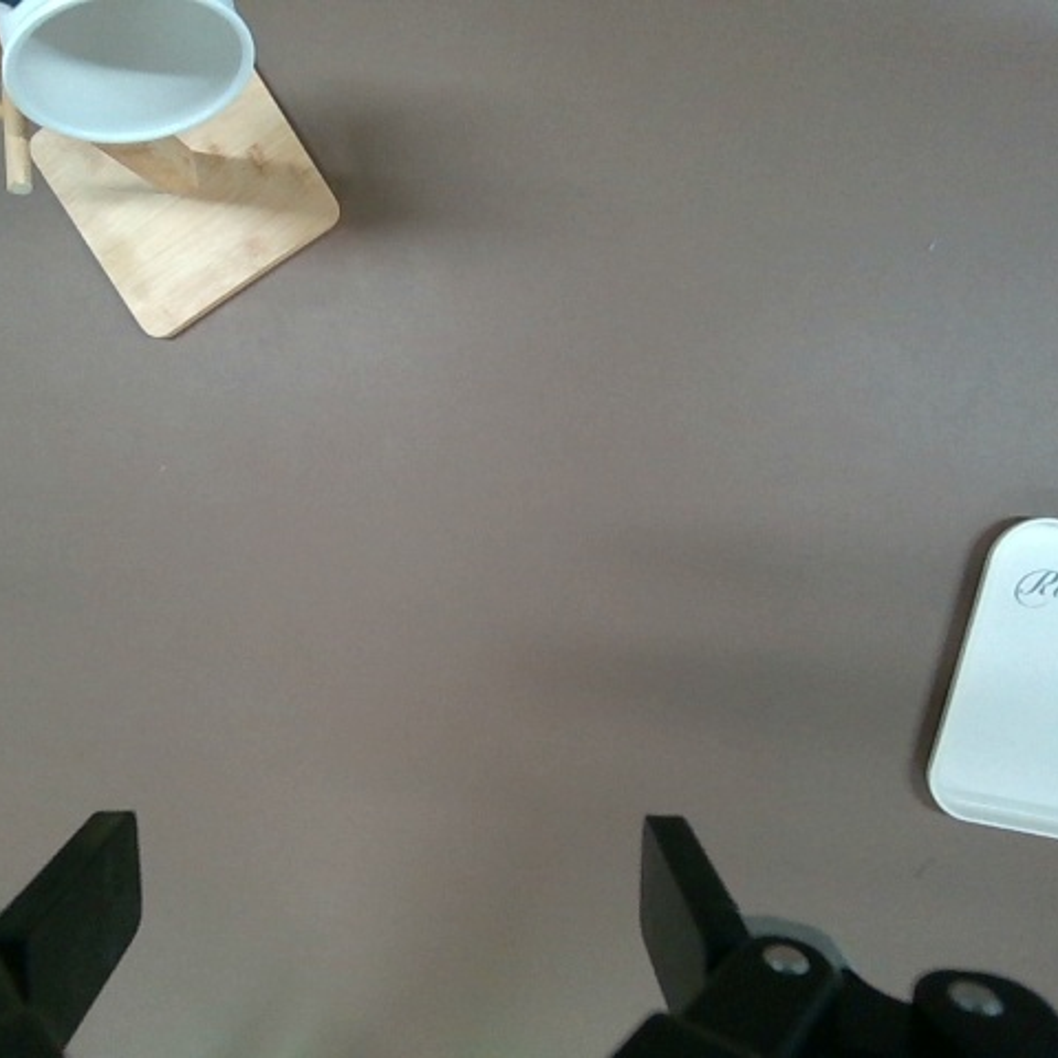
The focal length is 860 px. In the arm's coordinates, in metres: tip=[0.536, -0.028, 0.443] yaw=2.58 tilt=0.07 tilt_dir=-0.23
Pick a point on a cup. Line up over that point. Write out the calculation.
Cup: pixel (122, 65)
Going straight down, the gripper lands at: (469, 556)
Offset right in the picture: about -0.120 m
Offset up in the picture: about 0.229 m
Picture right, in the arm's axes = (cos(yaw), sin(yaw)) = (cos(2.58), sin(2.58)) = (-0.846, 0.533)
Picture up, in the arm's axes = (-sin(yaw), cos(yaw)) = (-0.533, -0.846)
Move = offset right * picture right + offset up * picture up = -0.120 * (-0.846, 0.533) + 0.229 * (-0.533, -0.846) = (-0.021, -0.258) m
Target = tip + move = (0.536, -0.028) + (-0.021, -0.258) = (0.515, -0.286) m
Distance to move = sqrt((-0.021)^2 + (-0.258)^2) = 0.259 m
Lined up to begin with (within 0.02 m)? 0.259 >= 0.02, so no
